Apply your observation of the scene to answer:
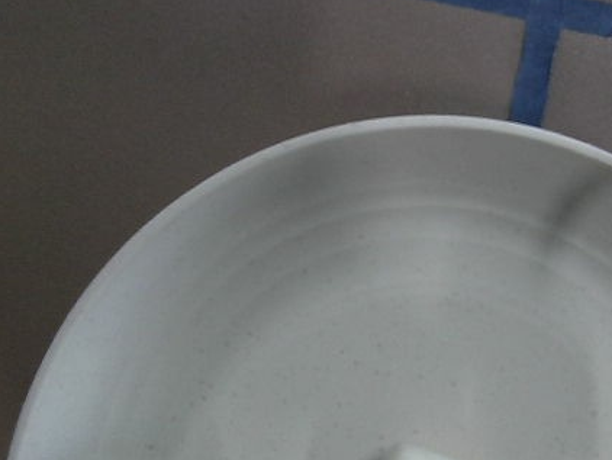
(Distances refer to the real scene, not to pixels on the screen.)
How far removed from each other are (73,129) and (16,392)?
0.073 m

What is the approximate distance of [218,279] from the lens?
0.579ft

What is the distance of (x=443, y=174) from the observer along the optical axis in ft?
0.551

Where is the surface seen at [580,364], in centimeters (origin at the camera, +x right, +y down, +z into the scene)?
(7.3, 3.6, 17.3)

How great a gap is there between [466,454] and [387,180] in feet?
0.246

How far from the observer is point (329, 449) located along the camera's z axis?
17.8 cm

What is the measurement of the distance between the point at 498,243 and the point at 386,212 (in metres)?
0.031

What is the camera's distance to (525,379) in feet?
0.573

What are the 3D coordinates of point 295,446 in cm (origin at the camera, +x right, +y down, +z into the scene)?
(-0.3, 5.7, 17.9)

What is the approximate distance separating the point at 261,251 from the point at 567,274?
81 millimetres

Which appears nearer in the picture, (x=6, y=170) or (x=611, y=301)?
(x=611, y=301)

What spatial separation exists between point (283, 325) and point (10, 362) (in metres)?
0.075

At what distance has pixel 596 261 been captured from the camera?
6.72 inches

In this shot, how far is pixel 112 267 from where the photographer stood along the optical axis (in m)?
0.163

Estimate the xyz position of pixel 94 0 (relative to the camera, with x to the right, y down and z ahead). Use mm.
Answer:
(-60, -65, 197)

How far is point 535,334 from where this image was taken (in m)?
0.175

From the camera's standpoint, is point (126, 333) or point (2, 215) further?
point (2, 215)

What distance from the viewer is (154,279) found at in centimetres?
16.9

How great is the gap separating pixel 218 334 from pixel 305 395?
0.028 meters

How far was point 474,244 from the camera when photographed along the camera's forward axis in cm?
17.6

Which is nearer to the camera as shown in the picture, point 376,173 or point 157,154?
point 376,173
